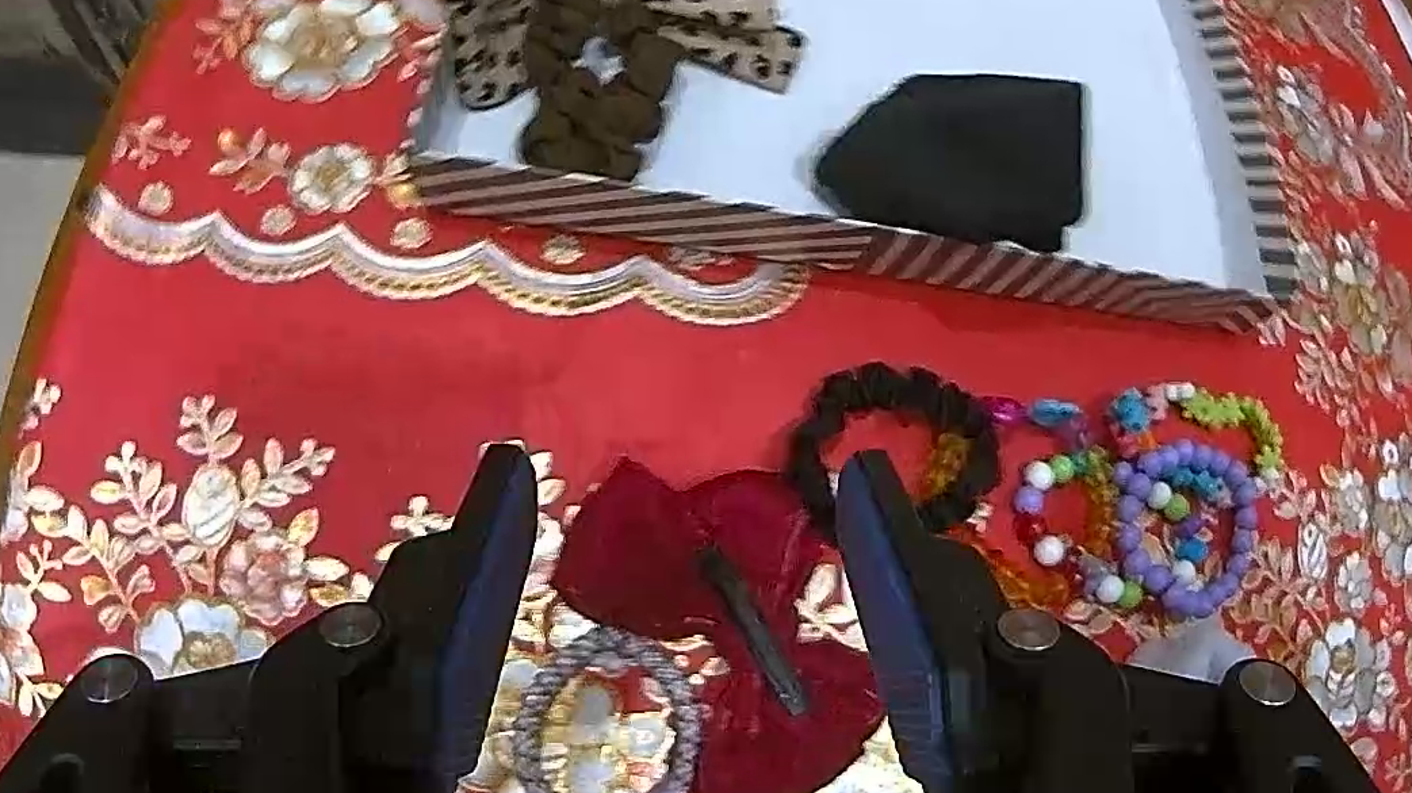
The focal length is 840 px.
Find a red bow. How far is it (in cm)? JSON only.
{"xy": [628, 571], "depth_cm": 22.4}
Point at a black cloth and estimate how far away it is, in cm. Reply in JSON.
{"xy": [960, 156], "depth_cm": 24.4}
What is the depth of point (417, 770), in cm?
6.4
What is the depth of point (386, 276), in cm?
26.5
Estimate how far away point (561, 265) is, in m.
0.274
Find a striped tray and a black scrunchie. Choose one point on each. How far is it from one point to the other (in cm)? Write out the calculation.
Striped tray: at (456, 180), depth ≈ 25.2 cm
Black scrunchie: at (592, 125), depth ≈ 26.8 cm
Difference across the image ≈ 4.5 cm
Depth difference = 26.8 − 25.2 = 1.6 cm
Straight-line distance = √(difference across the image² + depth difference²) = √(4.5² + 1.6²) = 4.8 cm
